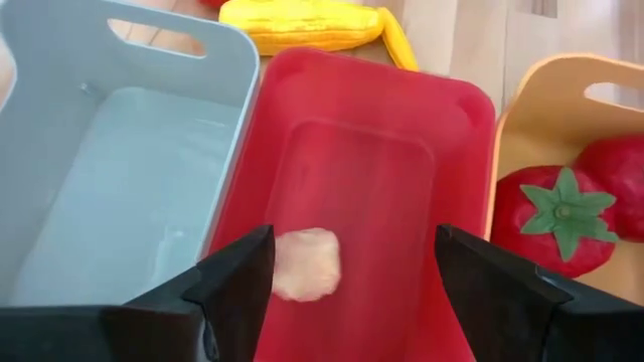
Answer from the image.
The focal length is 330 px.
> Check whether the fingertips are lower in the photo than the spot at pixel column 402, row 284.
nope
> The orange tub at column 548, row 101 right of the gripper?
yep
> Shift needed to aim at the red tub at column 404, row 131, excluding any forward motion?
right by 0.045 meters / up by 0.012 meters
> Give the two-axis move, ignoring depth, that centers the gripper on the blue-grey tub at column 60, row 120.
left by 0.179 meters / up by 0.024 meters
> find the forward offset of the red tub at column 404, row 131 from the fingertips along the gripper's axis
around 0.132 meters
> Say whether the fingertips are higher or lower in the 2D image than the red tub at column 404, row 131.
lower
